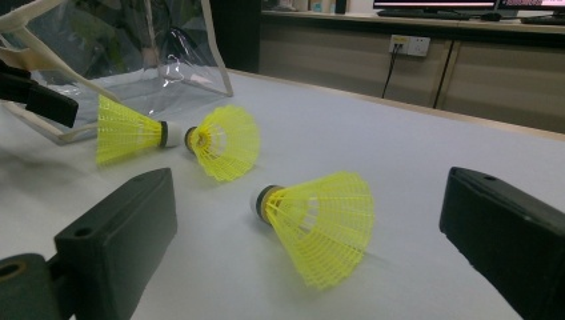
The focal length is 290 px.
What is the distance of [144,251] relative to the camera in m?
0.07

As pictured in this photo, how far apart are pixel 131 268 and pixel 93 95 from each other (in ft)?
1.55

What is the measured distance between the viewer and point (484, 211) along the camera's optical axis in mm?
72

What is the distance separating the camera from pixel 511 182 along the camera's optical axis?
0.26 metres

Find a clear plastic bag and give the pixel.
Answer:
(132,46)

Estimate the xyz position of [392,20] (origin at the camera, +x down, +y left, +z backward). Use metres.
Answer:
(-0.668, -0.530, -1.371)

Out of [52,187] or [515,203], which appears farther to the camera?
[52,187]

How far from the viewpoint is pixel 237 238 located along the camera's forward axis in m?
0.19

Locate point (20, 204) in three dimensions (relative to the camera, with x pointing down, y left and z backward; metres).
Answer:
(0.034, 0.199, -0.219)

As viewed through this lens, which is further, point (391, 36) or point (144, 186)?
point (391, 36)

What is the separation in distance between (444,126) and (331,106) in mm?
153

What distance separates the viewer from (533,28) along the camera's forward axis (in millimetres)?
1093

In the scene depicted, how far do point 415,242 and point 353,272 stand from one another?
0.05 m

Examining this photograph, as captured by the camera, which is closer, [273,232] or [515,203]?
[515,203]

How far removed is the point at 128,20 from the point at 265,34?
1621 mm

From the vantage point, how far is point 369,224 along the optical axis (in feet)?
0.60

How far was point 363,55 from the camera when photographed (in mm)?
1525

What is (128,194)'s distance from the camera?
2.70 inches
